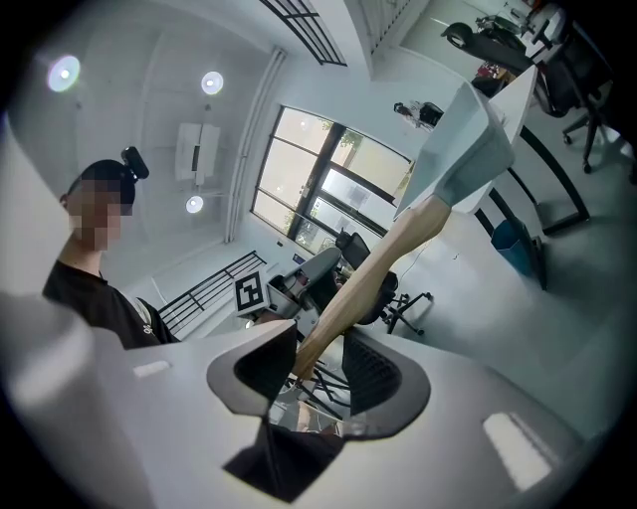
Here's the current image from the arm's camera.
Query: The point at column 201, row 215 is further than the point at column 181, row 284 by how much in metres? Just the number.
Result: 1.03
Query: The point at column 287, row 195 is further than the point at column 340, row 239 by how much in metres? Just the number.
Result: 2.53
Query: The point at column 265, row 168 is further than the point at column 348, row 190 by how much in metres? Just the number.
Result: 0.60
